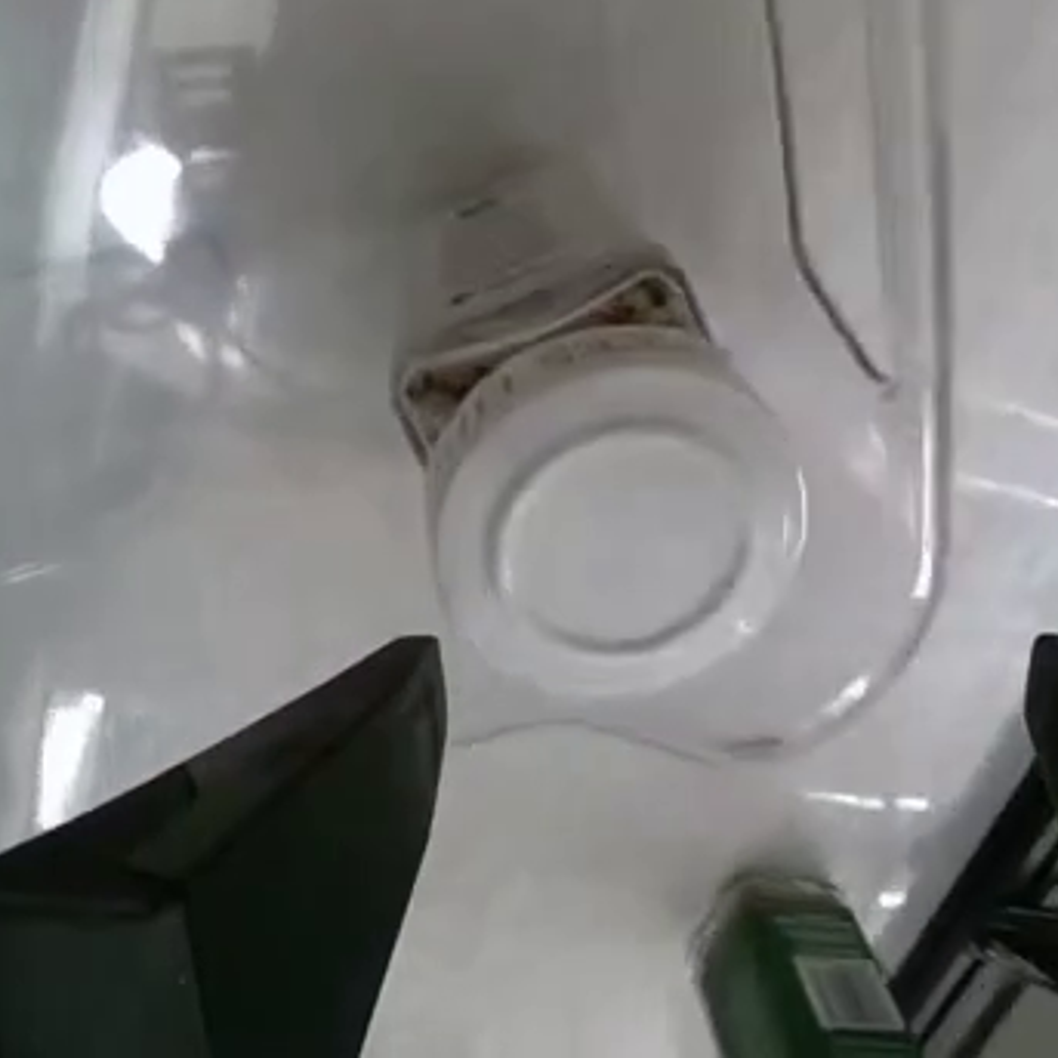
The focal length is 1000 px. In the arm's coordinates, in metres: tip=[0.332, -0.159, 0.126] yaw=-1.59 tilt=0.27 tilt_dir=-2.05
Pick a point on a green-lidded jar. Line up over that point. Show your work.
Green-lidded jar: at (797, 967)
Going straight down, the gripper lands at: (742, 641)
Error right in the picture: about 0.052 m
Error up in the picture: about -0.182 m
Picture right, in the arm's axes = (cos(yaw), sin(yaw)) = (cos(-1.59), sin(-1.59)) = (-0.019, -1.000)
Picture up, in the arm's axes = (-sin(yaw), cos(yaw)) = (1.000, -0.019)
Move = error right * picture right + error up * picture up = 0.052 * (-0.019, -1.000) + (-0.182) * (1.000, -0.019) = (-0.183, -0.049) m
Goal = tip + move = (0.332, -0.159) + (-0.183, -0.049) = (0.149, -0.208) m
Length of the move = sqrt((-0.183)^2 + (-0.049)^2) = 0.189 m
Lined up to begin with (within 0.02 m)? 0.189 >= 0.02, so no
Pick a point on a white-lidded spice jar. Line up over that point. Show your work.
White-lidded spice jar: at (609, 519)
Going straight down, the gripper lands at: (742, 641)
Error right in the picture: about -0.014 m
Error up in the picture: about 0.017 m
Picture right, in the arm's axes = (cos(yaw), sin(yaw)) = (cos(-1.59), sin(-1.59)) = (-0.019, -1.000)
Picture up, in the arm's axes = (-sin(yaw), cos(yaw)) = (1.000, -0.019)
Move = error right * picture right + error up * picture up = -0.014 * (-0.019, -1.000) + 0.017 * (1.000, -0.019) = (0.017, 0.014) m
Goal = tip + move = (0.332, -0.159) + (0.017, 0.014) = (0.349, -0.145) m
Length of the move = sqrt(0.017^2 + 0.014^2) = 0.022 m
Lined up to begin with (within 0.02 m)? 0.022 >= 0.02, so no
